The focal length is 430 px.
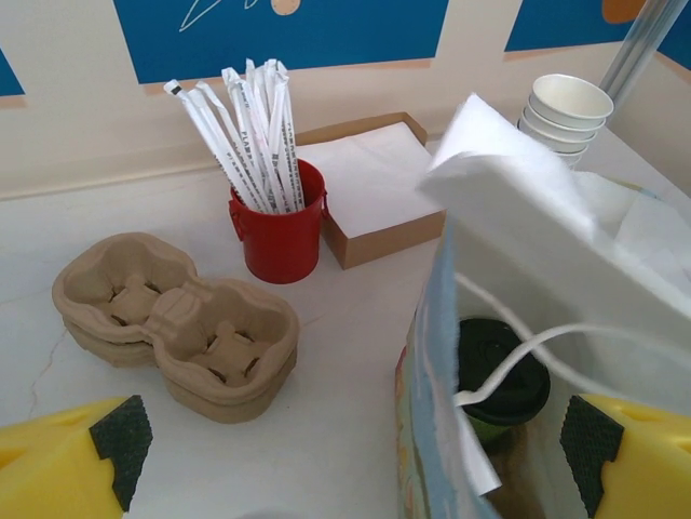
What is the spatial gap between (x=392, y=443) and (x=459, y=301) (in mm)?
160

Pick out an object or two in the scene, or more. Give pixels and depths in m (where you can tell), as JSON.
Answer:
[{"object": "pulp cup carrier", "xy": [178, 330], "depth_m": 0.359}, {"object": "napkin box", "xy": [371, 189], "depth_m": 0.560}, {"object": "white cord handle", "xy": [507, 362]}, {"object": "paper bag", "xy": [427, 357]}, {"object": "red straw cup", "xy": [278, 222], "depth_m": 0.426}, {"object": "takeout coffee", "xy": [516, 397], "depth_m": 0.302}]

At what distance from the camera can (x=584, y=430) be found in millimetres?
86

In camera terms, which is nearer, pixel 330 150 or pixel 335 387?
pixel 335 387

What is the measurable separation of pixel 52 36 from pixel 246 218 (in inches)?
11.79

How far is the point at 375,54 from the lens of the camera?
0.602m

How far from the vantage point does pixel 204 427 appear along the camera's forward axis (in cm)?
39.4

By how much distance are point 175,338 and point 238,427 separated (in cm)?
10.8

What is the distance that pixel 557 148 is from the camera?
1.560 ft

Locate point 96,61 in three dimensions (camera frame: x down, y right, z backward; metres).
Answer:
(-0.231, -0.291, -0.491)

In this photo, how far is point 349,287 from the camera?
0.512 m

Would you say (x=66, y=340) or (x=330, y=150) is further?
(x=330, y=150)

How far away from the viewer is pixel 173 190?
0.593 meters

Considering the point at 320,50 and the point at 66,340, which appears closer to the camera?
the point at 66,340

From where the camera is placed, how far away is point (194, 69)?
1.754 ft

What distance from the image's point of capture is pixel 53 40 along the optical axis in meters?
0.462

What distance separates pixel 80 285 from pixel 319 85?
411 mm

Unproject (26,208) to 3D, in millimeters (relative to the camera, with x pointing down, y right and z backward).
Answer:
(-66, -420, -552)
